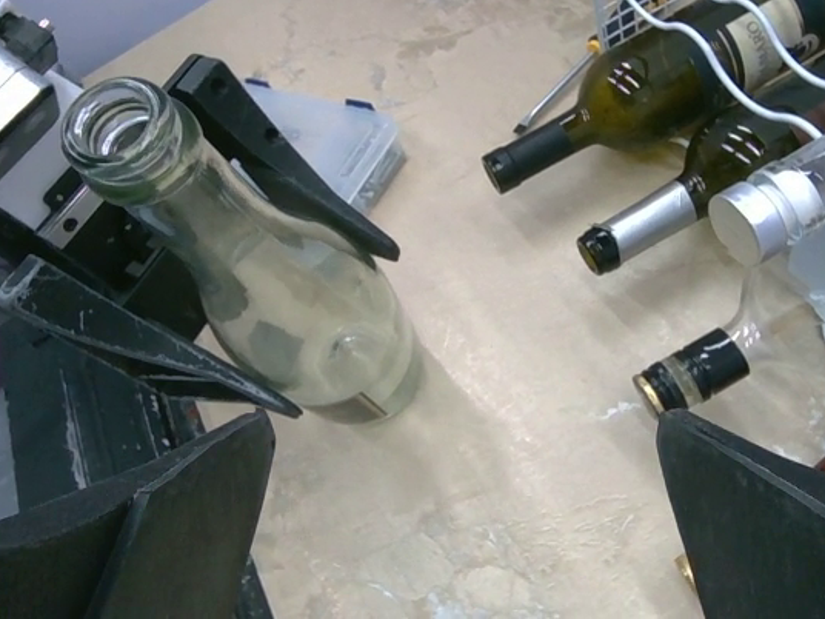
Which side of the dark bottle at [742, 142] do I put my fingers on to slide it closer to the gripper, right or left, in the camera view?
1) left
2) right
2
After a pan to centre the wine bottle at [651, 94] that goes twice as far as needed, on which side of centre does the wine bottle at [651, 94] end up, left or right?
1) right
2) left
2
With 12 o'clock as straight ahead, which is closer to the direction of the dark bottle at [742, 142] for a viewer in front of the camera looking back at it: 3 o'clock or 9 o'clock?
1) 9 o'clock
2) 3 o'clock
1
